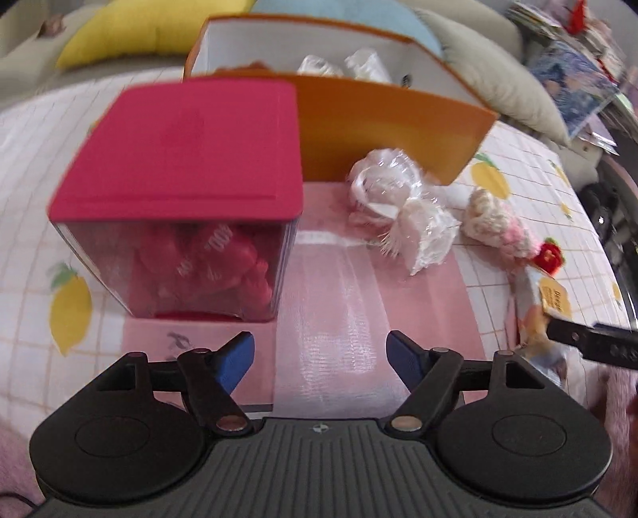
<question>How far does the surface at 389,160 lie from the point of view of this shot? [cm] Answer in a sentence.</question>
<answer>The range from the camera to the surface at 389,160 is 23.2 cm.</answer>
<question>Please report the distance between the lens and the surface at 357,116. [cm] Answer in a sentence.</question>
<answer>Looking through the camera, the surface at 357,116 is about 21.9 cm away.</answer>
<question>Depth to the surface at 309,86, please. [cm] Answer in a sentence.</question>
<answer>The distance between the lens and the surface at 309,86 is 18.5 cm.</answer>
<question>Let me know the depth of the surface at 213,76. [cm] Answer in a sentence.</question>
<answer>The distance from the camera to the surface at 213,76 is 15.6 cm.</answer>
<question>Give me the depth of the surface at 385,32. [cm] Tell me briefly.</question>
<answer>The scene depth at the surface at 385,32 is 31.6 cm.</answer>
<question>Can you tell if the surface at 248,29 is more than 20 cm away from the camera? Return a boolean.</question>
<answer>true</answer>
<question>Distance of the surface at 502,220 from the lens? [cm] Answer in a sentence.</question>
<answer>The distance from the camera to the surface at 502,220 is 24.8 cm.</answer>
